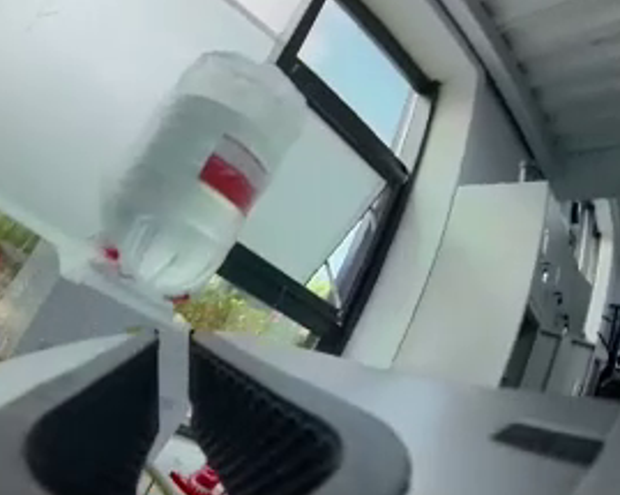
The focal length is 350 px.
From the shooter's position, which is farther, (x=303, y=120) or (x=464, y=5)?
(x=464, y=5)

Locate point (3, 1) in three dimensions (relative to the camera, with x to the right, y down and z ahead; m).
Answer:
(-0.930, -0.771, 0.615)

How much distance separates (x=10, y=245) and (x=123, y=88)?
65.7 cm

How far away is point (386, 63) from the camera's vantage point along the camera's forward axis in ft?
5.847

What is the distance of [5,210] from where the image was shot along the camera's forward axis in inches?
30.45

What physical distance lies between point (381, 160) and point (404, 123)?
0.387 metres

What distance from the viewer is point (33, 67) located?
2.419ft

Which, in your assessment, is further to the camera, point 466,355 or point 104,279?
point 466,355

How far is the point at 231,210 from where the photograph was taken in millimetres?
558

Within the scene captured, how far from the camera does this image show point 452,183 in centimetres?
162.5

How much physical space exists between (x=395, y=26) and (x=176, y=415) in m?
1.940

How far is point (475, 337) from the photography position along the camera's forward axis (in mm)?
1281

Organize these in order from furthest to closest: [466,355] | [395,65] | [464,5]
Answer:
[395,65], [464,5], [466,355]

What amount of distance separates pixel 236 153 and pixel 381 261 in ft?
4.099

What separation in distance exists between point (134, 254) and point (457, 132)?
1683mm

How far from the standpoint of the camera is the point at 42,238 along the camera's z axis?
0.865 meters

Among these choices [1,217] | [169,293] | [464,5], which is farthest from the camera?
[464,5]

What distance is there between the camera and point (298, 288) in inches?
55.42

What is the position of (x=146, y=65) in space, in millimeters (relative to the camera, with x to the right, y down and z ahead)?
(-532, -621, 982)

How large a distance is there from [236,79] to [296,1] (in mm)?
1183

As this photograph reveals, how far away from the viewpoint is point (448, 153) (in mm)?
1713

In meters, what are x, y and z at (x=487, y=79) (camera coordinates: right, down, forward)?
(1.059, -0.866, 1.875)
